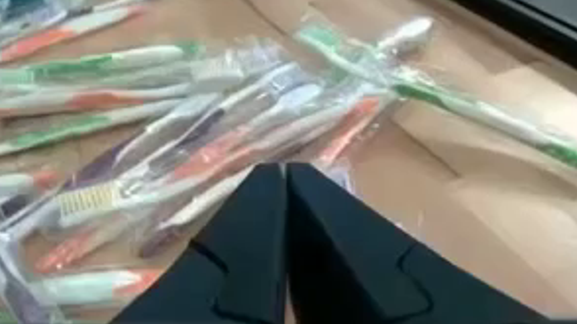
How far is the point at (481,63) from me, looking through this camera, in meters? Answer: That's 0.426 m.
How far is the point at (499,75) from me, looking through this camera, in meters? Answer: That's 0.414 m.
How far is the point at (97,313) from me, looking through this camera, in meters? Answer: That's 0.274 m.
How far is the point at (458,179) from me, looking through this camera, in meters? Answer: That's 0.337 m.
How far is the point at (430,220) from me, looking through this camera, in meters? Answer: That's 0.315 m.
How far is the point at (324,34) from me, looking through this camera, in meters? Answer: That's 0.443 m.
